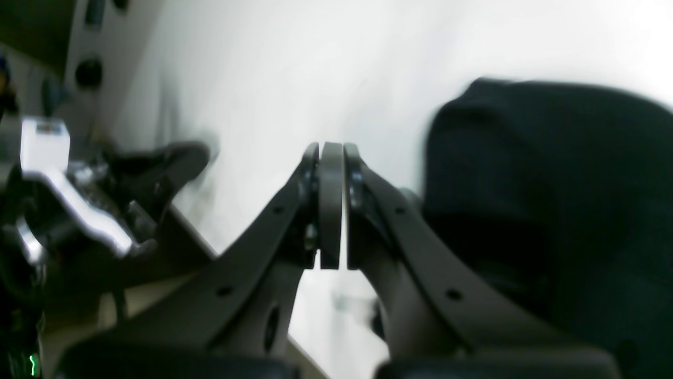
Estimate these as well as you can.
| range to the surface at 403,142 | 0.22 meters |
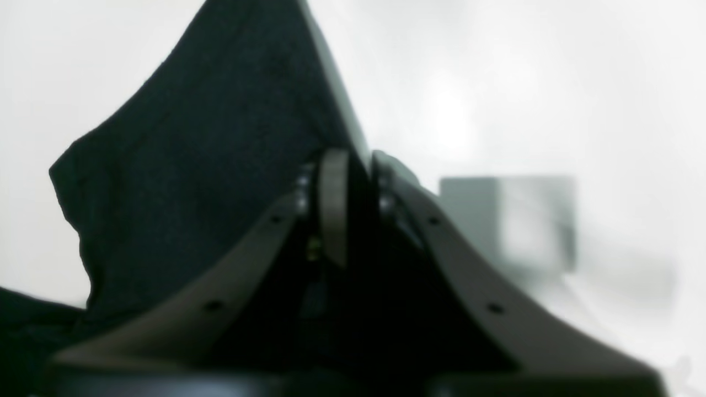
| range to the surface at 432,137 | 0.12 meters |
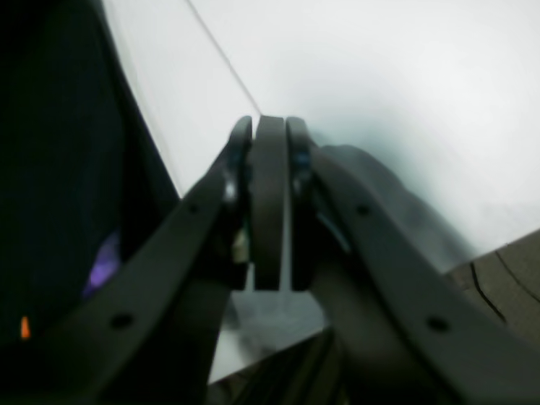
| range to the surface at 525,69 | 0.12 meters |
